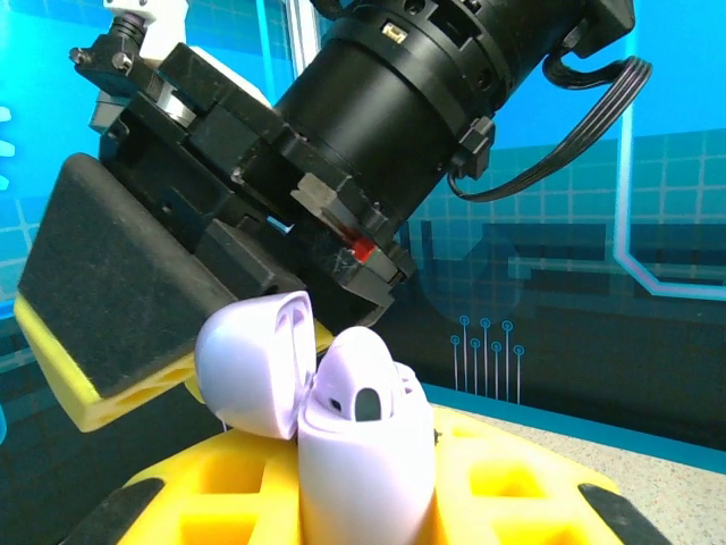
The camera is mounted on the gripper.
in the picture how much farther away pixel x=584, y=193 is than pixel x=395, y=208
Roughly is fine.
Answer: Approximately 47cm.
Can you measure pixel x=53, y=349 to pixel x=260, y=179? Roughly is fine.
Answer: Approximately 6cm.
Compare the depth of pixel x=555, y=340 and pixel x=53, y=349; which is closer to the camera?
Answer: Pixel x=53, y=349.
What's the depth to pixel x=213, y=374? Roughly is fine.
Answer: Approximately 7cm.
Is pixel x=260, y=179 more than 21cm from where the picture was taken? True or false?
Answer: False.
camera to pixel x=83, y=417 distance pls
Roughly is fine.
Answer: Approximately 10cm.
